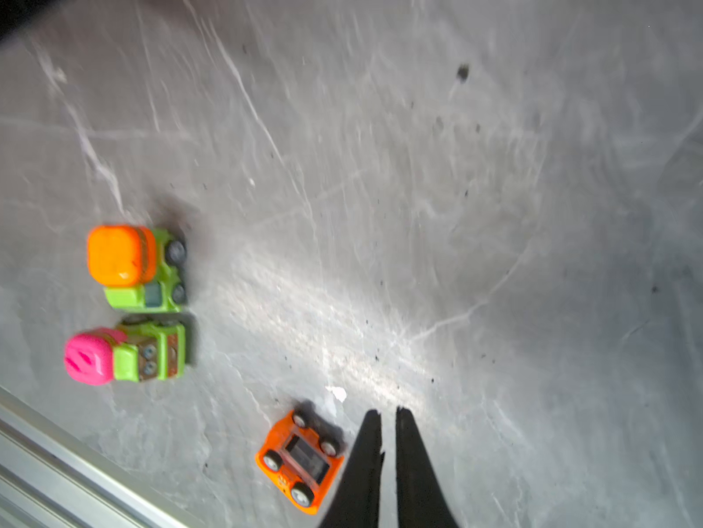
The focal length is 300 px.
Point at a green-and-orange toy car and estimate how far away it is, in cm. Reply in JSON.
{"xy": [135, 255], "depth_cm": 15.0}
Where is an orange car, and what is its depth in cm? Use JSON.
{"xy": [298, 459], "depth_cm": 15.9}
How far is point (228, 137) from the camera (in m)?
0.174
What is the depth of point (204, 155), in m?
0.176
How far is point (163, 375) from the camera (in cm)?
17.0
